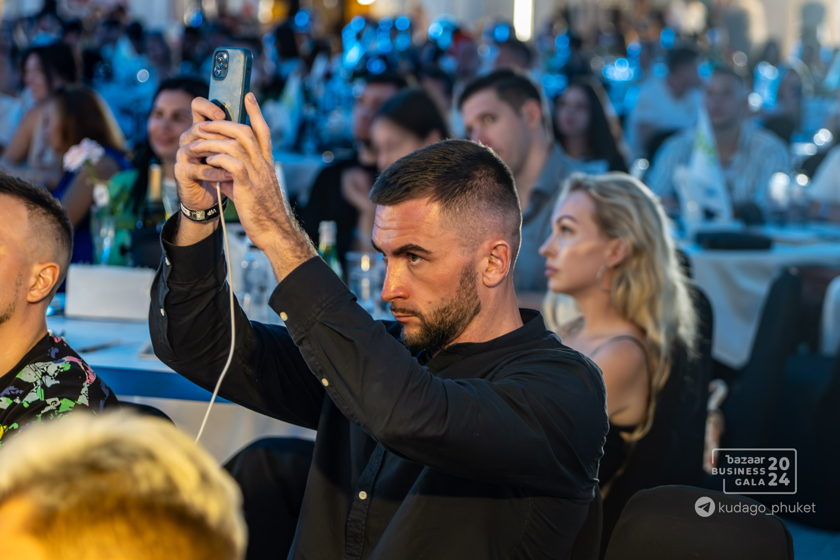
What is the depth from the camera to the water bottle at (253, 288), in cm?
494.9
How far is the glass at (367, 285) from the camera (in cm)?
533.3
